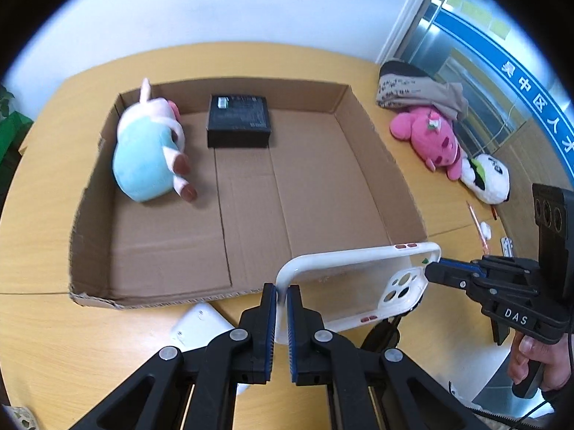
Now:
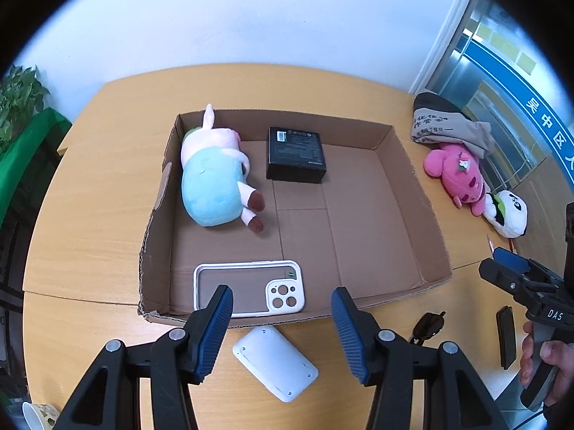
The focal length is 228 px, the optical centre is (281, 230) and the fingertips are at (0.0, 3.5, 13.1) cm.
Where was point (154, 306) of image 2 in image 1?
[87, 289]
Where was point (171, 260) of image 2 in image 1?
[109, 241]
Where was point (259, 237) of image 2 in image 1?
[197, 208]
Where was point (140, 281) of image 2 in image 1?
[70, 262]
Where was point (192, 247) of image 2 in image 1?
[130, 225]
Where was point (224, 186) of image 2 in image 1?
[148, 152]
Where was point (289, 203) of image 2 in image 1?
[231, 170]
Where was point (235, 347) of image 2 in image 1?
[171, 332]
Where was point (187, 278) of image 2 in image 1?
[125, 259]
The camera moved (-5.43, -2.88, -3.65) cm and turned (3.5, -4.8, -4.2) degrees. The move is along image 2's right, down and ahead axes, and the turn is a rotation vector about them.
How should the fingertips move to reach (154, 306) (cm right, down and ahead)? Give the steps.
Match in image 1: (87, 289)
Lens distortion: too large to triangulate
Depth by eye ≈ 23.1 cm
Right of the camera ≈ -15.1 cm
Down from the camera ≈ 9.1 cm
Offset = (right, down, depth) - fingertips = (-15.1, 9.1, 23.1) - (0.0, 3.5, 13.1) = (-15.1, 5.6, 10.0) cm
Would closing now pinch that exact spot? no
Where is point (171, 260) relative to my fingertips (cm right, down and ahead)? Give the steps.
Match in image 1: (109, 241)
Lens distortion: too large to triangulate
Depth by eye ≈ 29.7 cm
Right of the camera ≈ -15.8 cm
Down from the camera ≈ 4.3 cm
Offset = (right, down, depth) - fingertips = (-15.8, 4.3, 29.7) - (0.0, 3.5, 13.1) = (-15.8, 0.8, 16.6) cm
Would closing now pinch that exact spot? no
